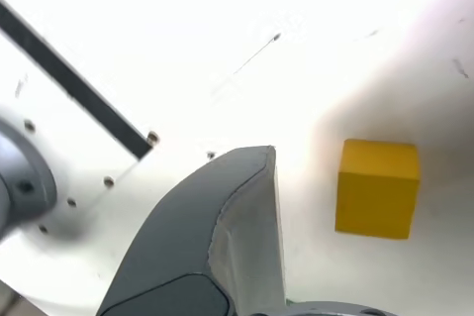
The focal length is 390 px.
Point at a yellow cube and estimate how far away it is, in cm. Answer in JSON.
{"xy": [378, 175], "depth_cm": 19.3}
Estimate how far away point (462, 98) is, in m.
0.201
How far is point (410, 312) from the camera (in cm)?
29.6
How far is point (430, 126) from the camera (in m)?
0.213
